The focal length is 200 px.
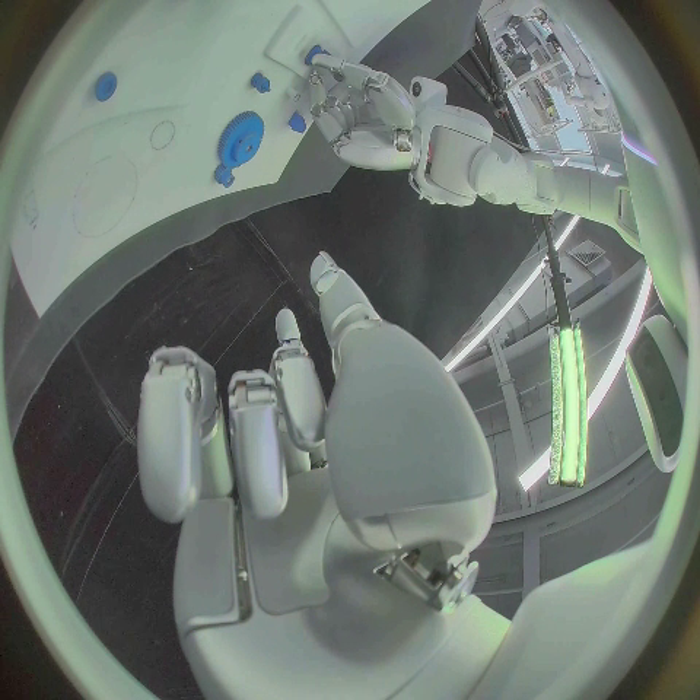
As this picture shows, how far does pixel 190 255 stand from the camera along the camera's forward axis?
0.603 meters

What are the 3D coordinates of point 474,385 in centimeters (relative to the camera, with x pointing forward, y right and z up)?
(254.6, 195.8, -43.6)

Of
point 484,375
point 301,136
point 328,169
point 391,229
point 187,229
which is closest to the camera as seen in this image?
point 187,229

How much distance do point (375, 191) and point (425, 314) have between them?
68.0cm

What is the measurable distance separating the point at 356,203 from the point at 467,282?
80.4 centimetres

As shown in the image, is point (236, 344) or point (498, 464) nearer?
point (236, 344)

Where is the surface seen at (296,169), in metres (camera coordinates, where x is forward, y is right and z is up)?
(0.349, -0.101, 0.309)

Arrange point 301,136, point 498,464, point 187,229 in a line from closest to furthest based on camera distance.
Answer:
point 187,229
point 301,136
point 498,464

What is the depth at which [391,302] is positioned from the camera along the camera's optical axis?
1.149 metres

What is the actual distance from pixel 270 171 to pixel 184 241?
0.174 metres

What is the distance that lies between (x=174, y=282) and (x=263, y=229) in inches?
19.03

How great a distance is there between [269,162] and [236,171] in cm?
7.1

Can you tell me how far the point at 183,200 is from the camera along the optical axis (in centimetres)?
15.8

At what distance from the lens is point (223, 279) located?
0.721 meters

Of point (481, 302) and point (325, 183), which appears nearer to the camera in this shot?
point (325, 183)

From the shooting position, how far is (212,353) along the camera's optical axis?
0.657 m

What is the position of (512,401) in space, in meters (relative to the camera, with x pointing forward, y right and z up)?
(1.773, 1.979, -0.492)

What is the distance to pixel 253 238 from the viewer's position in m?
0.848

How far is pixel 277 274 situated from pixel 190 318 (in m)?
0.467

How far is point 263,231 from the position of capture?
0.879 meters

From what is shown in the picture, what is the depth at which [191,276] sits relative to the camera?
24.09 inches

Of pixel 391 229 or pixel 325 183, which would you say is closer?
pixel 325 183

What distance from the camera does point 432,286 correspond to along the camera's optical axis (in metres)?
1.102
